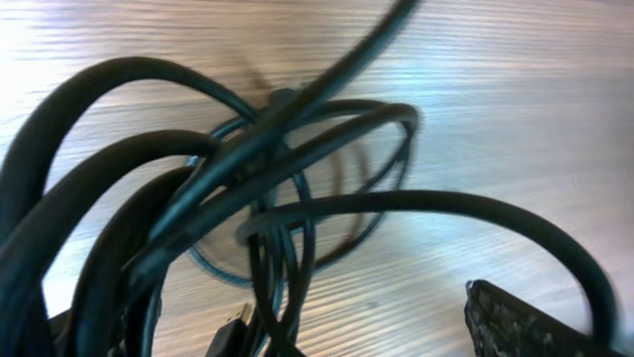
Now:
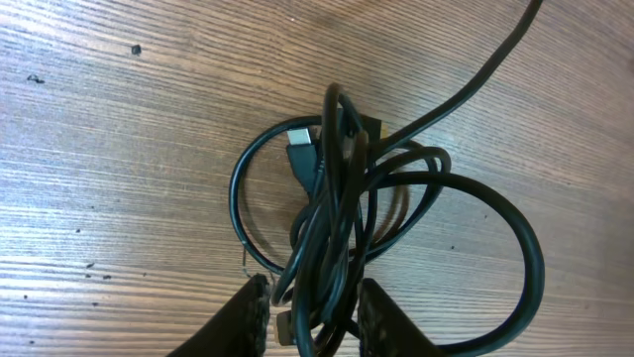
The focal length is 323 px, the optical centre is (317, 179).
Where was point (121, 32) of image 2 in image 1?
out of view
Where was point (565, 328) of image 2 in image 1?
[600, 230]
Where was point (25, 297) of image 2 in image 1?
out of view
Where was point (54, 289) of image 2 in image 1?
out of view
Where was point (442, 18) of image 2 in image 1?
out of view
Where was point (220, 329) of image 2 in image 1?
on the gripper
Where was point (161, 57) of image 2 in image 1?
out of view
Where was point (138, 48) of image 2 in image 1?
out of view
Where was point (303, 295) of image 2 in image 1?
moved
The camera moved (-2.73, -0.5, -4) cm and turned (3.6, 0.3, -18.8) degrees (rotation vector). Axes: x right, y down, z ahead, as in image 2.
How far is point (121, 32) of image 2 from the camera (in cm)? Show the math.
In image 1: out of view, so can't triangulate
Depth by eye ≈ 15.5 cm
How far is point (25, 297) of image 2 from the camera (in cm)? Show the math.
In image 1: out of view, so can't triangulate
Depth by eye ≈ 19.0 cm
